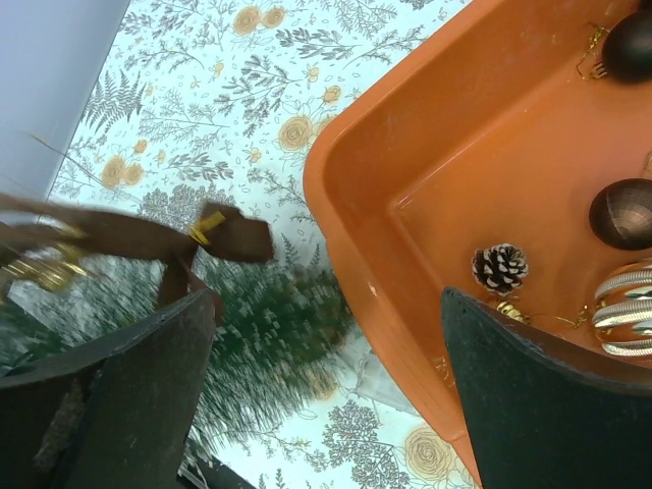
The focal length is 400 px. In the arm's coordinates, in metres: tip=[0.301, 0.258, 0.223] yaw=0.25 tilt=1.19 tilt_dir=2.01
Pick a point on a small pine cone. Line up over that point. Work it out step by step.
Small pine cone: pixel (499, 265)
Spot straight below the gripper: (397, 322)
Offset right in the image ~ 0.058 m
Offset up in the image ~ 0.042 m
Image right, in the arm's axes = (cos(yaw), sin(yaw)) = (cos(0.25), sin(0.25)) = (0.969, 0.247)
Image up, in the arm's axes = (-sin(yaw), cos(yaw)) = (-0.247, 0.969)
Move = offset right * image right + offset up * image up = 0.058 * (0.969, 0.247) + 0.042 * (-0.247, 0.969) = (0.046, 0.055) m
Goal = tip + move = (0.301, 0.258) + (0.046, 0.055) = (0.347, 0.313) m
Length of the move = sqrt(0.046**2 + 0.055**2) = 0.072 m
Lined up before the move (within 0.02 m)? 0.072 >= 0.02, so no
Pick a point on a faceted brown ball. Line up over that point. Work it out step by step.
Faceted brown ball: pixel (621, 209)
Spot straight below the gripper: (397, 322)
Offset right in the image ~ 0.134 m
Offset up in the image ~ 0.069 m
Image right, in the arm's axes = (cos(yaw), sin(yaw)) = (cos(0.25), sin(0.25)) = (0.969, 0.247)
Image up, in the arm's axes = (-sin(yaw), cos(yaw)) = (-0.247, 0.969)
Move = offset right * image right + offset up * image up = 0.134 * (0.969, 0.247) + 0.069 * (-0.247, 0.969) = (0.113, 0.100) m
Goal = tip + move = (0.301, 0.258) + (0.113, 0.100) = (0.414, 0.358) m
Length of the move = sqrt(0.113**2 + 0.100**2) = 0.151 m
Lined up before the move (within 0.02 m)? 0.151 >= 0.02, so no
